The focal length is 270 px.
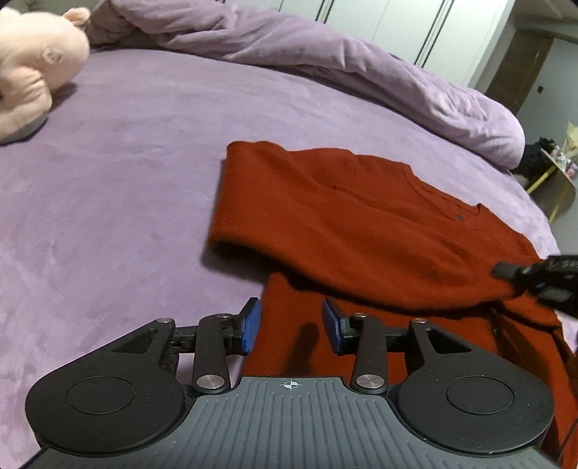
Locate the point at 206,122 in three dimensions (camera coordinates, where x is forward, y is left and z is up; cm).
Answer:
(33.9, 11.6, 16.1)

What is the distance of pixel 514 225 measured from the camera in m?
0.444

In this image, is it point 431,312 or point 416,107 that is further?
point 416,107

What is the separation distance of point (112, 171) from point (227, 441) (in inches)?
10.80

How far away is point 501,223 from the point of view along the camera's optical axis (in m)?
0.388

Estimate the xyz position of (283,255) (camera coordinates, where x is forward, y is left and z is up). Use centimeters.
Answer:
(17.8, 0.5, -1.0)

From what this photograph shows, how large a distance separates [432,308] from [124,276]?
22.9 cm

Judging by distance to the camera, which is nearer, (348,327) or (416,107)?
(348,327)

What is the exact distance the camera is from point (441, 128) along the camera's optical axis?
0.681 m

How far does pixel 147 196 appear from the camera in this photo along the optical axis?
0.726ft

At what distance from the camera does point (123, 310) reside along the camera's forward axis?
14.6 cm

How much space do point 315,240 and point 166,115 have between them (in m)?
0.293

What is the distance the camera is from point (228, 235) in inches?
7.27

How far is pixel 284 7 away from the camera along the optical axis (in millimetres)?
1436

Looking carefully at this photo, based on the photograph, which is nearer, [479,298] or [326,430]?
[326,430]

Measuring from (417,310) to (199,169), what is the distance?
0.244m

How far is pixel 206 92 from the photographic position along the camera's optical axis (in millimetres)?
418

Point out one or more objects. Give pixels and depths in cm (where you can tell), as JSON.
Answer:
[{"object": "pale pink plush toy", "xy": [33, 69]}, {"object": "mauve velvety bed cover", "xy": [119, 188], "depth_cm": 21.7}, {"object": "rumpled lilac duvet", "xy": [325, 54], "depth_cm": 61.0}]
